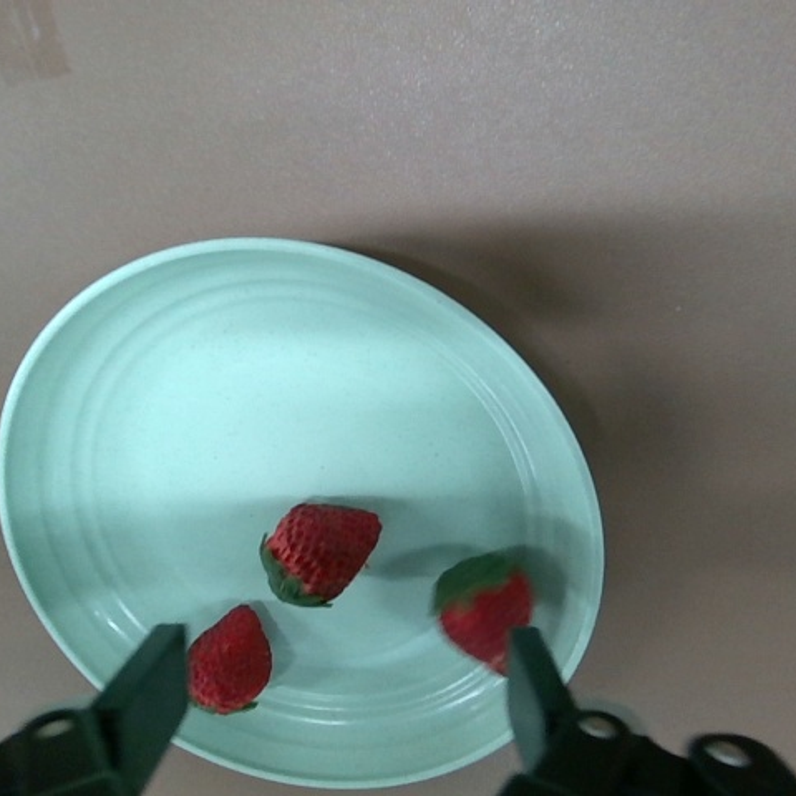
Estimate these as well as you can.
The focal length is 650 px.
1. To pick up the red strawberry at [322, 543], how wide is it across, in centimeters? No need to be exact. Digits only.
4
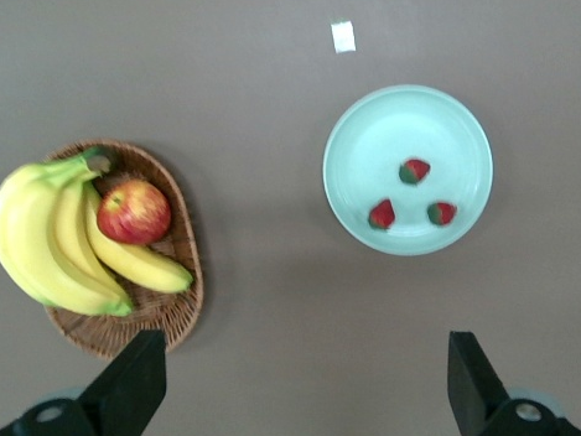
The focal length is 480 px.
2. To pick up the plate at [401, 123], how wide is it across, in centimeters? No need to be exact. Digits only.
20
